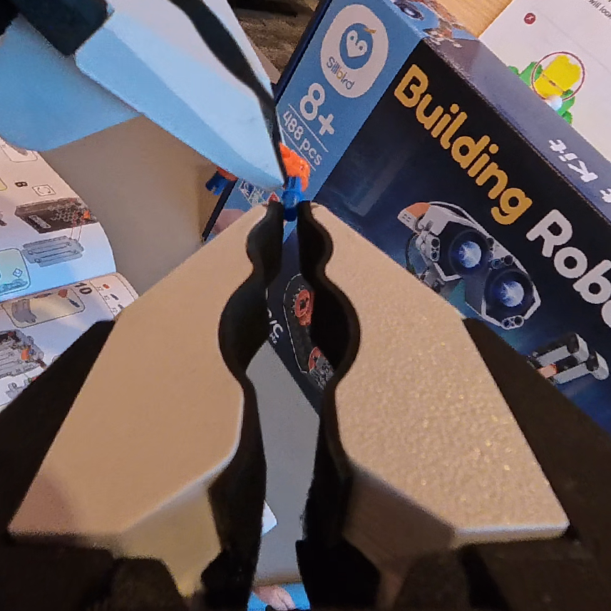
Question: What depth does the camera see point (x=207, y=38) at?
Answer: I'd estimate 0.143 metres.

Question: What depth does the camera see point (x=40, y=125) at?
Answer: I'd estimate 0.140 metres.

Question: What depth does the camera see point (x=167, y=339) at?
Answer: I'd estimate 0.092 metres.

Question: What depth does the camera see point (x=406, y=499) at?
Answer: I'd estimate 0.070 metres.

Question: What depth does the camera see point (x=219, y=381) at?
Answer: I'd estimate 0.085 metres.

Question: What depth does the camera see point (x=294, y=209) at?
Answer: I'd estimate 0.154 metres.

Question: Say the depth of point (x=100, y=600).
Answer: Somewhere near 0.062 metres.

